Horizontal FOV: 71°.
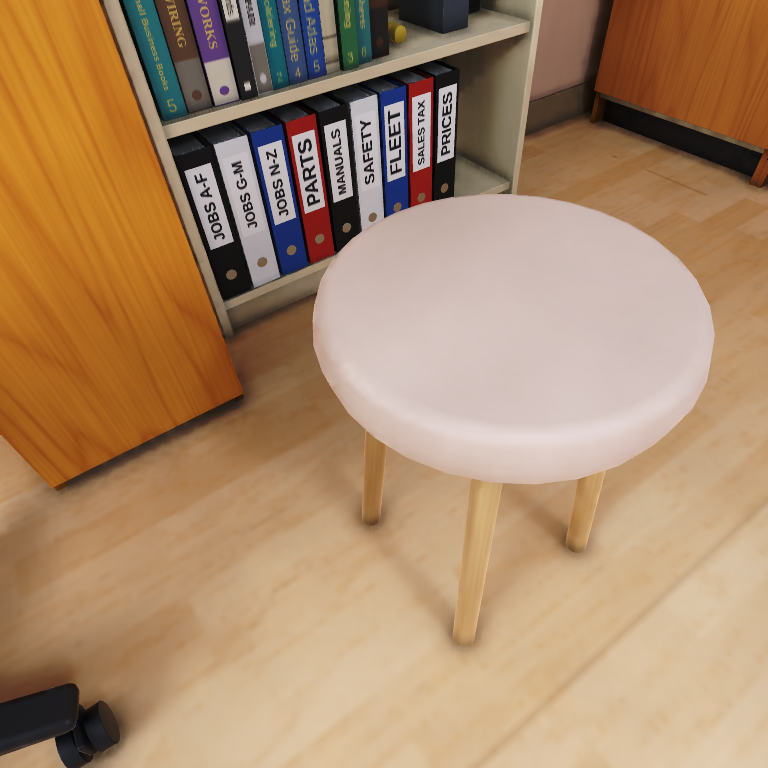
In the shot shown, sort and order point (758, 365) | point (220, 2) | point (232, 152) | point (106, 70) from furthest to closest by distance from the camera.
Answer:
point (758, 365)
point (232, 152)
point (220, 2)
point (106, 70)

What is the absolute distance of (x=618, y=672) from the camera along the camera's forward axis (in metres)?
0.657

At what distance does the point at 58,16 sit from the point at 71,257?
0.830ft

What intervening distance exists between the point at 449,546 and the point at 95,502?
0.566 metres

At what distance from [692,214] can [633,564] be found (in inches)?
38.89

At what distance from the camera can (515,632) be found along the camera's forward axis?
69.5cm

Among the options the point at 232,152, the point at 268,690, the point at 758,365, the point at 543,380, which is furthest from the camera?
the point at 758,365

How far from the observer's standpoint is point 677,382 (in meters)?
0.379

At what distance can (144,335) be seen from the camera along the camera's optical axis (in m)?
0.778

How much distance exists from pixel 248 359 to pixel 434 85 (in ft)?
2.142

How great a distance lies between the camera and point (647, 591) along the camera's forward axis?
2.365ft

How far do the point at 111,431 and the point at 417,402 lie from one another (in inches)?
25.78

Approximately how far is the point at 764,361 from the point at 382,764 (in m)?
0.931

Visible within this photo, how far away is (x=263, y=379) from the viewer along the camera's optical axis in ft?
3.364

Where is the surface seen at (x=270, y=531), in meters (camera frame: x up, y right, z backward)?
(-0.223, -0.171, -0.809)

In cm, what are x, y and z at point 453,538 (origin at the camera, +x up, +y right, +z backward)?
(-22.7, 10.2, -78.7)

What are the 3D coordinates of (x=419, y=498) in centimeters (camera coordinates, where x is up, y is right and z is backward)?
(-17.8, 5.5, -83.4)

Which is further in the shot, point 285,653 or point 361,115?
point 361,115

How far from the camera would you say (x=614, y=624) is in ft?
2.280

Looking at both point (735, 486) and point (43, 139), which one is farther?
point (735, 486)

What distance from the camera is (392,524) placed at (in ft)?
2.647

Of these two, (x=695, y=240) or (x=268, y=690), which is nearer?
(x=268, y=690)

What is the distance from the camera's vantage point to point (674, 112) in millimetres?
1476
